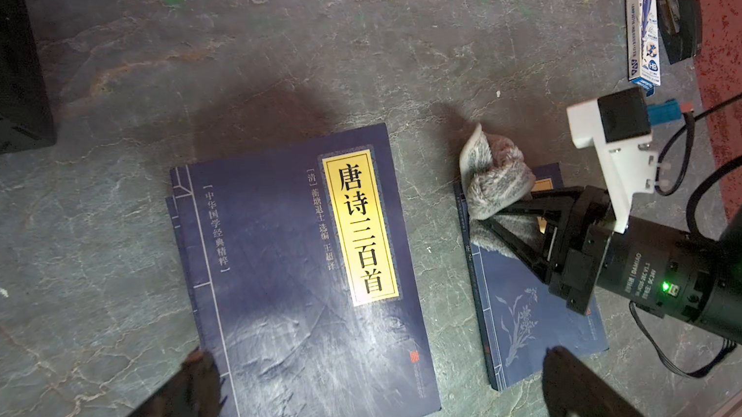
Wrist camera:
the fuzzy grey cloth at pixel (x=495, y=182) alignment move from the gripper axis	9.6 cm right / 4.0 cm down
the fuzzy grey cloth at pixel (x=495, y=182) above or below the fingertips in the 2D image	above
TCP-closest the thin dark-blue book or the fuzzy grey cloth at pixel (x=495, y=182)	the fuzzy grey cloth
